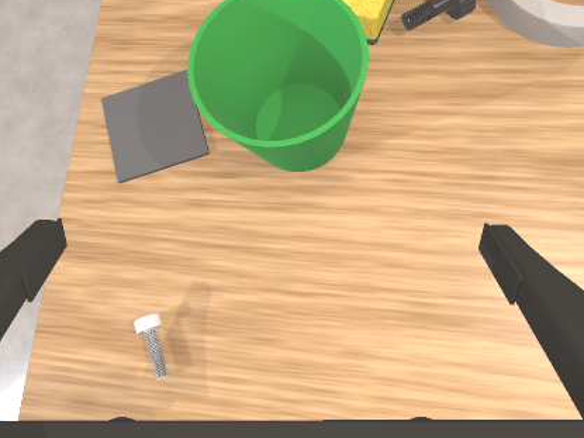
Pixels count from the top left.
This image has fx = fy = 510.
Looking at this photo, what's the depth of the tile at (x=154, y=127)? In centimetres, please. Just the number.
34

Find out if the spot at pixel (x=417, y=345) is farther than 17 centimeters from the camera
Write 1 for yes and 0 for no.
1

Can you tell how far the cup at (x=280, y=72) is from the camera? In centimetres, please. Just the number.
32

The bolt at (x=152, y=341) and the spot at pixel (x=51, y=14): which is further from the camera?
spot at pixel (x=51, y=14)

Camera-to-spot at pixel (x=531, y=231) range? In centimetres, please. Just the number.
30

